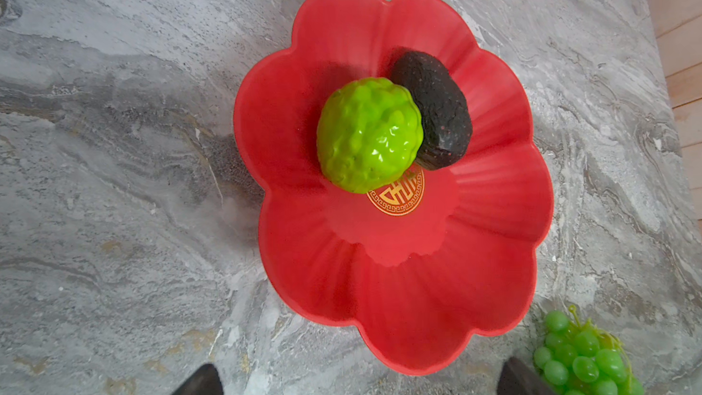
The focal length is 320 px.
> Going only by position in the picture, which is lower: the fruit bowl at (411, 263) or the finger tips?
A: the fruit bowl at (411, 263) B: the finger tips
B: the finger tips
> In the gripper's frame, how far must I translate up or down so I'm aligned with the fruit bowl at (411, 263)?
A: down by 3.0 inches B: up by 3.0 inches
A: down by 3.0 inches
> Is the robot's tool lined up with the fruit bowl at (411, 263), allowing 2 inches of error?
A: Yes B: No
B: No
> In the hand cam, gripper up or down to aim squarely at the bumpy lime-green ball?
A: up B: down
A: up
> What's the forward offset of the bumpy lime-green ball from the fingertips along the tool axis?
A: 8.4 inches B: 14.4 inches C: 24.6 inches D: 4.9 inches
D: 4.9 inches
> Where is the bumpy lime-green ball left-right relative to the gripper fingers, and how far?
right by 0.3 inches
